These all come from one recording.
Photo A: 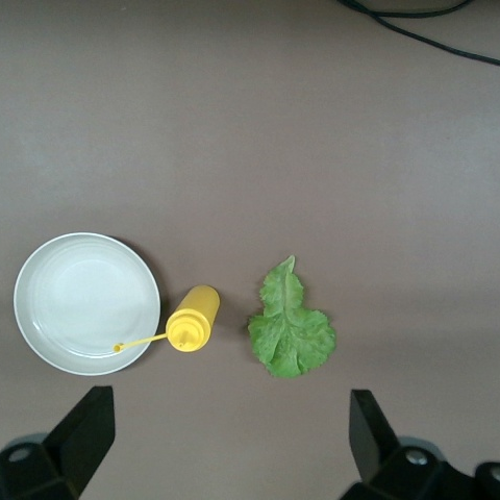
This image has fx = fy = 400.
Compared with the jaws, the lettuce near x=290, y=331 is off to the right.
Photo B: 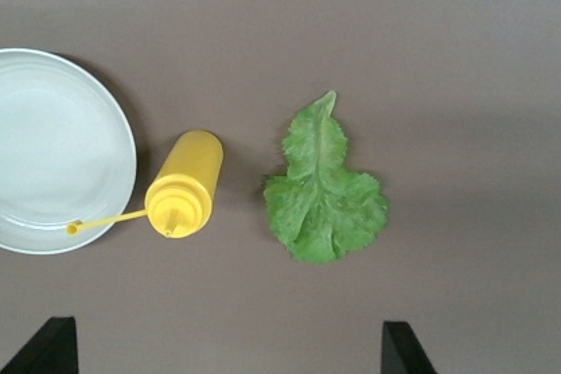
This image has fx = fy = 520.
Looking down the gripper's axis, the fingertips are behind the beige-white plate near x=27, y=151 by 34.2 cm.
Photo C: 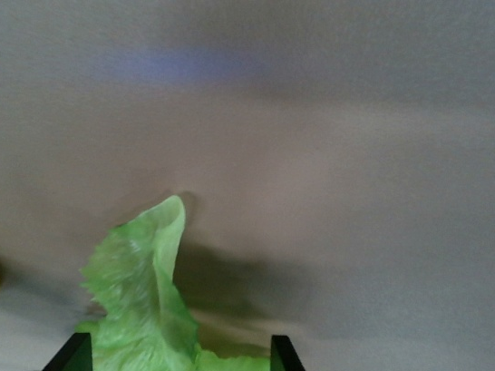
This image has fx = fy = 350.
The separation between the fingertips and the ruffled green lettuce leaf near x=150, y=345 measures 2.1 cm.
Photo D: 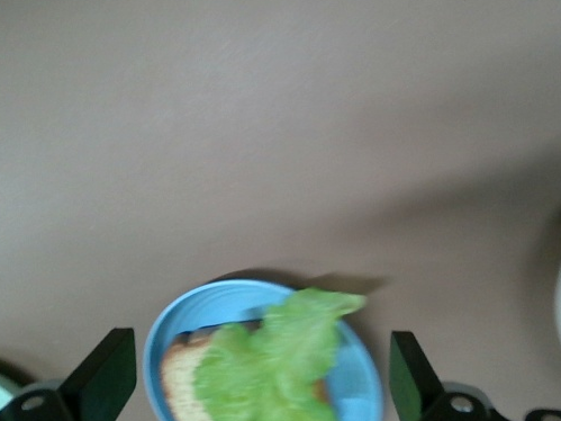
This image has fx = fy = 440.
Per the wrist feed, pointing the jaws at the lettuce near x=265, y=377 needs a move down.
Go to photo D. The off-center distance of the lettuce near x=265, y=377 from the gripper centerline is 1.1 cm left.
